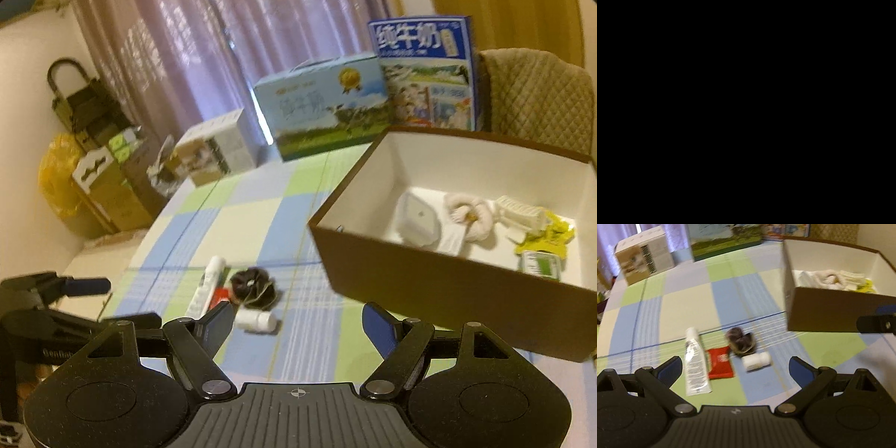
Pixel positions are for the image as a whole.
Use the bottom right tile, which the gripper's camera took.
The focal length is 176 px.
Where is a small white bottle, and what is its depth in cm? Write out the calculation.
Pixel: (756, 361)
Edge pixels: (743, 365), (770, 356)
Span in the image = sqrt((770 - 743)^2 + (365 - 356)^2) = 28 px
Actual span ≈ 5.1 cm
Distance from the camera = focal length * actual span / span in the image = 176 * 5.1 / 28 = 32.1 cm
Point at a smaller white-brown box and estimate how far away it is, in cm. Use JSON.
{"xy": [645, 258], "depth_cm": 49.6}
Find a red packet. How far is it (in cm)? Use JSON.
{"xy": [720, 364], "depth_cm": 30.6}
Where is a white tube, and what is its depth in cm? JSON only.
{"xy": [695, 361], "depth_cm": 32.1}
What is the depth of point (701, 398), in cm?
28.1
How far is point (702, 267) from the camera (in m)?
0.56
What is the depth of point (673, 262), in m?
0.60
